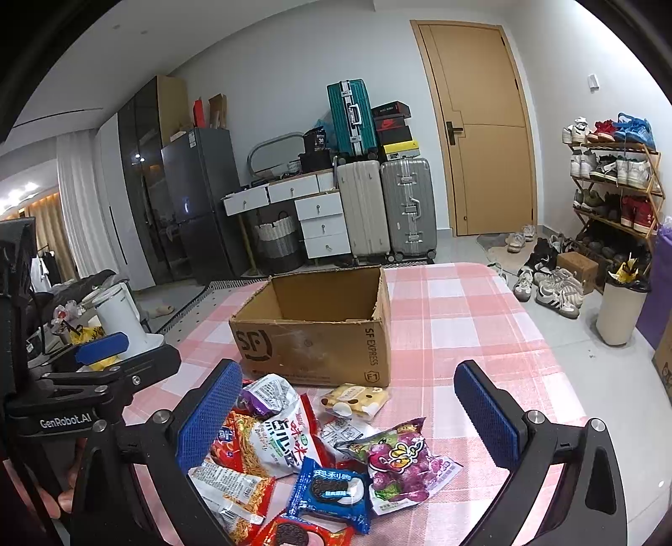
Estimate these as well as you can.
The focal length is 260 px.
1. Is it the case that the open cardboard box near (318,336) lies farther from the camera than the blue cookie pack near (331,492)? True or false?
True
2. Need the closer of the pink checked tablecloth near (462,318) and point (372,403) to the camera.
Point (372,403)
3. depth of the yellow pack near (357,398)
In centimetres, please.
27.4 centimetres
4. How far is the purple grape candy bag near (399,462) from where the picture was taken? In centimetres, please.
18.9 centimetres
